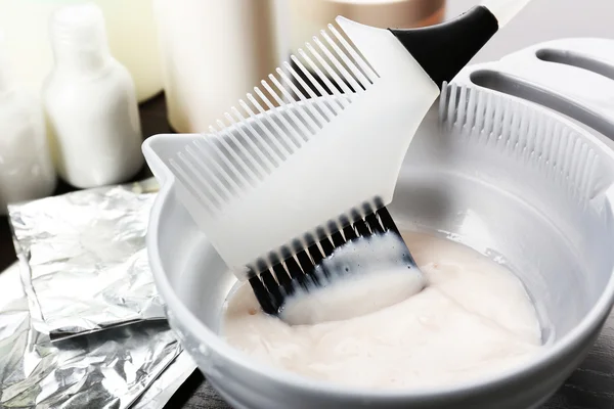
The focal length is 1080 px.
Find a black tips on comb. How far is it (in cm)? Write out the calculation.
Location: (313, 258)
Edges: (256, 297), (389, 213)
Size in pixels = √((389 − 256)² + (297 − 213)²) = 157 px
Actual size ≈ 5.1 cm
Depth = focal length × actual size ÷ size in pixels = 1080 × 5.1 ÷ 157 = 35.1 cm
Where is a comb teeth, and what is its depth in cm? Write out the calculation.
Location: (272, 121)
Edges: (190, 192), (356, 49)
Size in pixels = √((356 − 190)² + (192 − 49)²) = 219 px
Actual size ≈ 7.0 cm
Depth = focal length × actual size ÷ size in pixels = 1080 × 7.0 ÷ 219 = 34.5 cm
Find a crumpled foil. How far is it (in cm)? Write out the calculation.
Location: (87, 259)
Edges: (81, 332), (95, 189)
Size in pixels = √((95 − 81)² + (332 − 189)²) = 144 px
Actual size ≈ 5.4 cm
Depth = focal length × actual size ÷ size in pixels = 1080 × 5.4 ÷ 144 = 40.5 cm
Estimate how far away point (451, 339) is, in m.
0.319
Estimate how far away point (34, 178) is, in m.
0.436
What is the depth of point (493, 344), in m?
0.319
